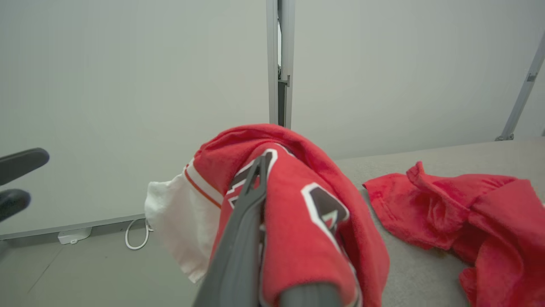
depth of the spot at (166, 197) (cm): 15.5
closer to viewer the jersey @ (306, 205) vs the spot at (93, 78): jersey @ (306, 205)
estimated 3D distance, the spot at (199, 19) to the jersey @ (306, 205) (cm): 60.3
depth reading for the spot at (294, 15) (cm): 55.9
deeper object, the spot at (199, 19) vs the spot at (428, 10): spot at (428, 10)
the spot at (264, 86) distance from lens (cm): 62.7
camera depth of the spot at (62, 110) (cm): 52.6
